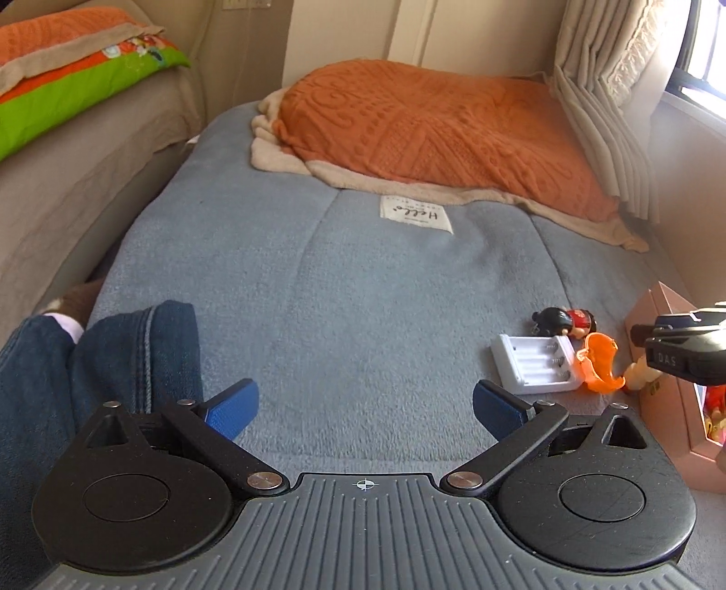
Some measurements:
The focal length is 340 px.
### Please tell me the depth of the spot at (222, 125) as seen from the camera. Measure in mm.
The depth is 479 mm.

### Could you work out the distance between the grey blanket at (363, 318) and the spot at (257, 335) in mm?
About 80 mm apart.

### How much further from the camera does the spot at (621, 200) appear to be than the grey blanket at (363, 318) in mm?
The spot at (621, 200) is 188 mm farther back.

